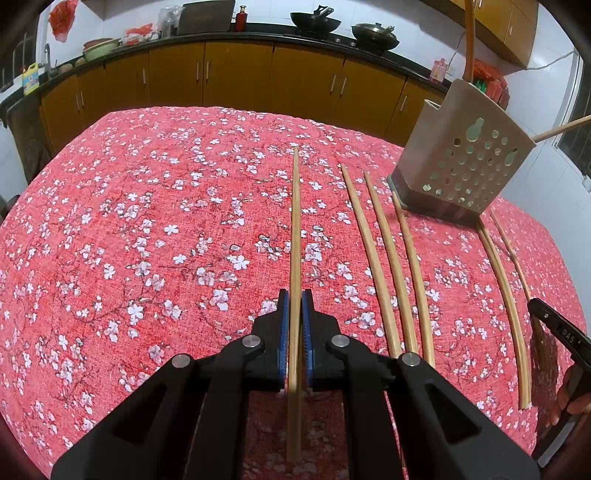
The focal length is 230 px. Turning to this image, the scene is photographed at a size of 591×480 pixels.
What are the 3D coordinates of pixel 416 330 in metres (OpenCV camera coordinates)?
(0.082, 0.061, 0.129)

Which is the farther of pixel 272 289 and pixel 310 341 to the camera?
pixel 272 289

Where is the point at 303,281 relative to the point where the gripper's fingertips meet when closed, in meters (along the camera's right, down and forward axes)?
(0.006, -0.009, 0.009)

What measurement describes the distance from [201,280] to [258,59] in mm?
1253

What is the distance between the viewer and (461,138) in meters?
0.142

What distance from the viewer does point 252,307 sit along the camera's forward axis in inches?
4.84

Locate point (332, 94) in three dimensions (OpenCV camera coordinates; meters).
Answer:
(0.211, -0.807, 1.072)

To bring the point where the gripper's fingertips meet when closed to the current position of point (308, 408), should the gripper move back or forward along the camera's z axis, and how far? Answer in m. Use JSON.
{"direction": "back", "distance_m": 0.038}

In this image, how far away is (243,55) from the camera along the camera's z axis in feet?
2.897

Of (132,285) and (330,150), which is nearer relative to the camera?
(132,285)

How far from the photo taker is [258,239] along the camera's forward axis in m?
0.154

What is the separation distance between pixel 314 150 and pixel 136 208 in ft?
0.636

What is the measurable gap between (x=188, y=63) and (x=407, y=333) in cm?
143.7

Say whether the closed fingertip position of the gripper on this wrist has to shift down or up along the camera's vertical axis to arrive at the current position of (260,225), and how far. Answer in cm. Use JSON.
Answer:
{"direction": "up", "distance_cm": 4.5}

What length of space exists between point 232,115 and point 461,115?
279mm

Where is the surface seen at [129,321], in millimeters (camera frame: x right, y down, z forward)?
(-94, 46, 99)

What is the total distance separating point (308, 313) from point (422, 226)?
0.542 ft

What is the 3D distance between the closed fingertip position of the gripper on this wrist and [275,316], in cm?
3.8

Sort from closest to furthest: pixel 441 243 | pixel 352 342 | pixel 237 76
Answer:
1. pixel 352 342
2. pixel 441 243
3. pixel 237 76

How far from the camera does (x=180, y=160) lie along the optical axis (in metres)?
0.196

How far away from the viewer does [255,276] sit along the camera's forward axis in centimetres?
13.6

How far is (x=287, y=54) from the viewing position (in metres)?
0.894

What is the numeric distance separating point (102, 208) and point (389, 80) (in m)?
1.389

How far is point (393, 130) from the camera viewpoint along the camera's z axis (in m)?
1.214

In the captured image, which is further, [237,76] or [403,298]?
[237,76]

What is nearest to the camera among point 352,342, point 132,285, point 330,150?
point 352,342

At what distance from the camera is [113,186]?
0.522 feet
